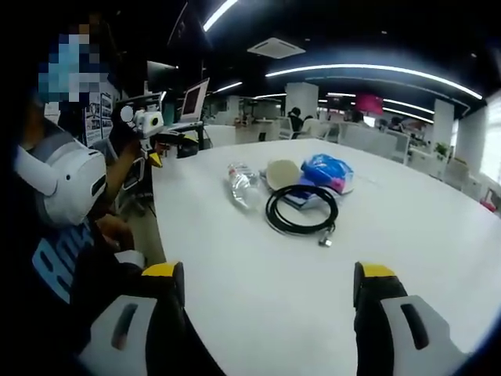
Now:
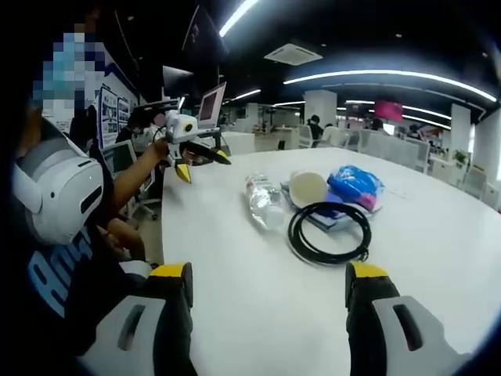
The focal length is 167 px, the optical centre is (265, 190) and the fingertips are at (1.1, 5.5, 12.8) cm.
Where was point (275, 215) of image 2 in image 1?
[254, 197]
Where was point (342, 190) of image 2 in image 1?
[314, 175]
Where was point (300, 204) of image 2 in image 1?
[276, 187]
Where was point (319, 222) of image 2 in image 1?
[292, 202]
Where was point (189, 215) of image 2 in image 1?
[179, 199]
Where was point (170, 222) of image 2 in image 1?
[163, 207]
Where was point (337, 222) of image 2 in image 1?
[308, 201]
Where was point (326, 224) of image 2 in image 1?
[298, 203]
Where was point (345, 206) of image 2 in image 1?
[316, 188]
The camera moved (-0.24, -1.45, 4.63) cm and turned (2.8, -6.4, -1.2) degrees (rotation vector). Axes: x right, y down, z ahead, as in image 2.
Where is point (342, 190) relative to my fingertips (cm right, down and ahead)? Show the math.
Match in image 1: (314, 175)
Lens distortion: small
Corrected for the turn = (314, 175) rotated by (-2.8, 6.4, 1.2) degrees = (335, 184)
Disparity in x = 335 − 342 = -7 px, too small to triangulate
Depth ≈ 33.3 cm
Right of the camera ≈ 16.6 cm
Down from the camera ≈ 0.1 cm
From the fingertips = (right, down, depth) − fingertips = (16.6, 0.1, 33.3) − (1.1, 5.5, 12.8) = (15.5, -5.4, 20.5) cm
Between the fingers? no
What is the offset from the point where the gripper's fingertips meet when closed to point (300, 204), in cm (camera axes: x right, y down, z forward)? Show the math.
Match in image 1: (276, 187)
Lens distortion: small
Corrected for the turn = (276, 187) rotated by (-2.8, 6.4, 1.2) degrees = (295, 196)
Disparity in y = 196 − 204 = -8 px, too small to triangulate
Depth ≈ 30.4 cm
Right of the camera ≈ 6.6 cm
Down from the camera ≈ 2.7 cm
From the fingertips = (right, down, depth) − fingertips = (6.6, 2.7, 30.4) − (1.1, 5.5, 12.8) = (5.5, -2.8, 17.6) cm
Between the fingers? no
